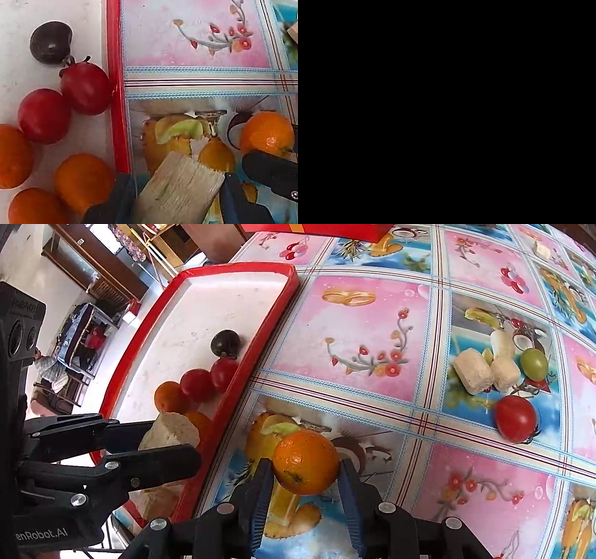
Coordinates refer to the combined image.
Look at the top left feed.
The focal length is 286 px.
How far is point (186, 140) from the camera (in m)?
0.196
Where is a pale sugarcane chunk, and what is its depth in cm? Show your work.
Location: (177, 201)
Endpoints: (144, 187), (205, 217)
Size in pixels = √((205 - 144)² + (217 - 187)²) = 68 px
Real size ≈ 2.6 cm
Distance = focal length × real size / size in pixels = 286 × 2.6 / 68 = 10.9 cm
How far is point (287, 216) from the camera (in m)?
0.201
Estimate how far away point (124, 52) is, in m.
0.200
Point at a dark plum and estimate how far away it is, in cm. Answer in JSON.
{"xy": [51, 42], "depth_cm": 15.8}
